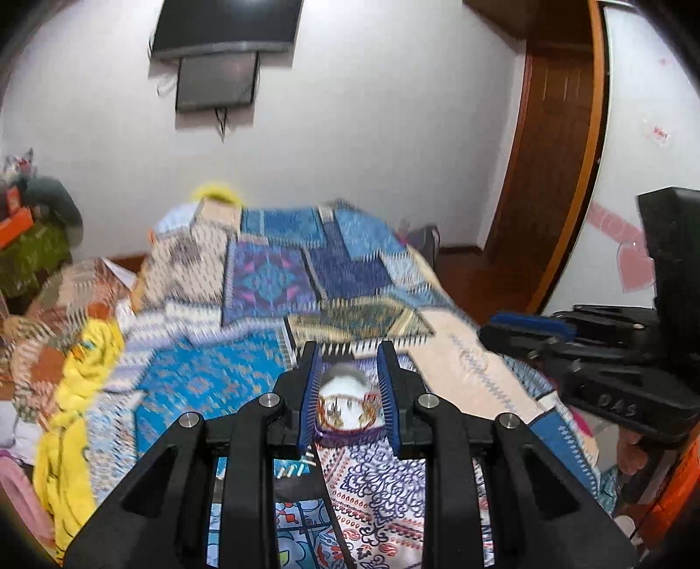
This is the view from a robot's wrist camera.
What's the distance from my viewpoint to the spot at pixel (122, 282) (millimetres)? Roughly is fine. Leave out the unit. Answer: 668
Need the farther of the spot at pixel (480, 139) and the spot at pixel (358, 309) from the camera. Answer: spot at pixel (480, 139)
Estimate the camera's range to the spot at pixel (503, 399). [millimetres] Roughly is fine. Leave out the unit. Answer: 323
